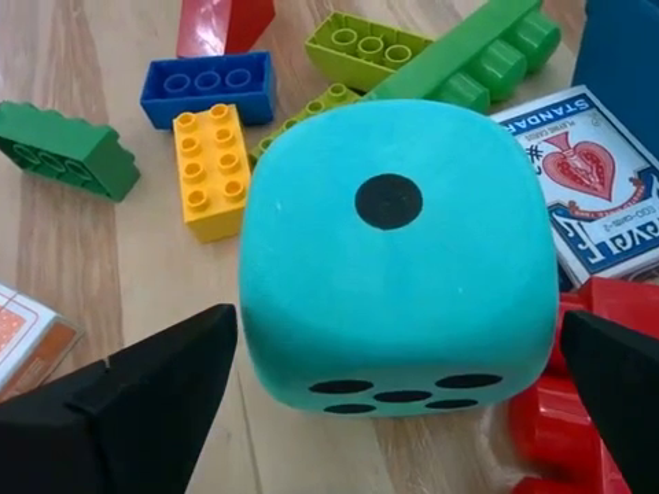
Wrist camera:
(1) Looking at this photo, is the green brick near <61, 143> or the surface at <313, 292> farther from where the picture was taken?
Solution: The green brick near <61, 143>, by depth.
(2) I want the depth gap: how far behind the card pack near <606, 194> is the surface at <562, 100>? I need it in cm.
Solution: By about 2.7 cm.
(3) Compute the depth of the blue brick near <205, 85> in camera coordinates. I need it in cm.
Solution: Around 23.5 cm.
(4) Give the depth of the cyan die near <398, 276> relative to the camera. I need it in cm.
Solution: 9.3 cm or so.
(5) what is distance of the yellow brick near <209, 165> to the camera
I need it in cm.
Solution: Maybe 20.6 cm.
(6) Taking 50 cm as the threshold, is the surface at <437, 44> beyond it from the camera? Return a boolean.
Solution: False
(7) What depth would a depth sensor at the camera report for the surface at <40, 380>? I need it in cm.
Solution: Roughly 18.3 cm.
